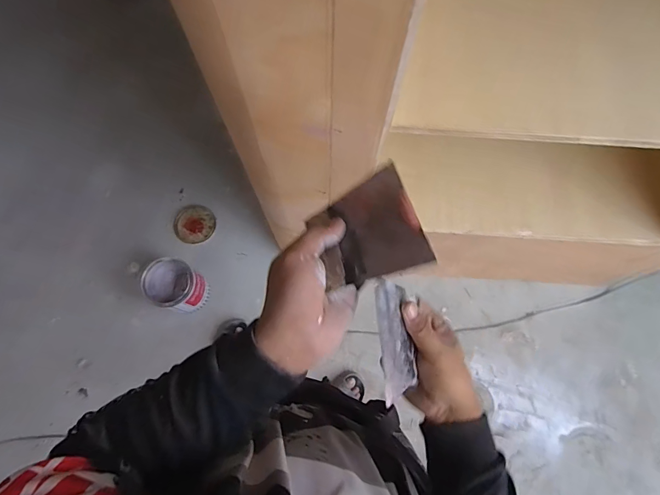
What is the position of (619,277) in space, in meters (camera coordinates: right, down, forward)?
(0.994, 0.103, 1.318)

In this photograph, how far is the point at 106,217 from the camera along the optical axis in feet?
4.59

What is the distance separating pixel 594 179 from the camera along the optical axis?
0.90 metres

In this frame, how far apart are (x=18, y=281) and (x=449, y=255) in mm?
1458

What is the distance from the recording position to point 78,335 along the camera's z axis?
4.424ft

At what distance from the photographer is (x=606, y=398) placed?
1.27 m

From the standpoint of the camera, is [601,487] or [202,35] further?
[601,487]

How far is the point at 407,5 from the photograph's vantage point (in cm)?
34.8

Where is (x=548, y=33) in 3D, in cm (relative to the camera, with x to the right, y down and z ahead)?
(35.9, -35.2, 63.0)

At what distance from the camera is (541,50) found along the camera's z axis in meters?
0.63

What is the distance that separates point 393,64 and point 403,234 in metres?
0.22

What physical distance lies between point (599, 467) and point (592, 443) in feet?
0.22

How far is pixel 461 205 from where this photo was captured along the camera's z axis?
0.92m

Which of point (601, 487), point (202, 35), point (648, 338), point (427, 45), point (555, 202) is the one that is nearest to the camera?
point (202, 35)

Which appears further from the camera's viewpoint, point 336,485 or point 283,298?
point 336,485

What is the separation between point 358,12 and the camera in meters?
0.36

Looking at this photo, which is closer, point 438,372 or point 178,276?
point 438,372

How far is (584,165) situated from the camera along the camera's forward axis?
0.89 meters

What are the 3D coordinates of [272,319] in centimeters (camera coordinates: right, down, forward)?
(-4.5, 5.6, 29.8)

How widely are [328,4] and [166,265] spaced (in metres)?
1.07

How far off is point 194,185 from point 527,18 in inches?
47.58

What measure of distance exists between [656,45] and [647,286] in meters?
1.17

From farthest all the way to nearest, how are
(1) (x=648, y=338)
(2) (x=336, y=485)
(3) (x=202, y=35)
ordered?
(1) (x=648, y=338) > (3) (x=202, y=35) > (2) (x=336, y=485)
